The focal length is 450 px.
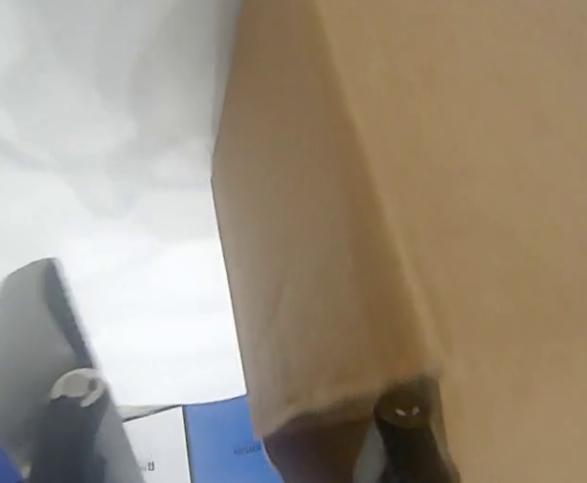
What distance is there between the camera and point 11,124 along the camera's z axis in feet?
0.351

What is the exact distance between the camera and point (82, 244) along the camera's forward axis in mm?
165

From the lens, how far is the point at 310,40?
72 millimetres

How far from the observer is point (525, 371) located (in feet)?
0.188

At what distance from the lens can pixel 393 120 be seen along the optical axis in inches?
2.60

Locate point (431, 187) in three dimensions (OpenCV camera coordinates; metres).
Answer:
(0.019, -0.007, 0.064)

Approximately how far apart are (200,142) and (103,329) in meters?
0.174

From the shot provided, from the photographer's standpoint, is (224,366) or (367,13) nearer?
(367,13)

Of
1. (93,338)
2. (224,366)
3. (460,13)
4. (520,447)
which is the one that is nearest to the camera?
(520,447)

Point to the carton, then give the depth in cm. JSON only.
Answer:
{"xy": [499, 255], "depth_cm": 6.3}

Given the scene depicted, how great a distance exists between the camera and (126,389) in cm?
44.0

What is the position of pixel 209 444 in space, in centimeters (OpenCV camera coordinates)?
(-71.1, 173.0, 362.2)

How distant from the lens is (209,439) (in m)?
3.636

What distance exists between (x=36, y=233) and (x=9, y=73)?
0.071 meters

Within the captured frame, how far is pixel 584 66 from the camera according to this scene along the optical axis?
0.284 ft

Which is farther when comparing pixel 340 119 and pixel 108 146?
pixel 108 146

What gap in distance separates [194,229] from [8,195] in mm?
66

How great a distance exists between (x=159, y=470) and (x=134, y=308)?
4280 mm
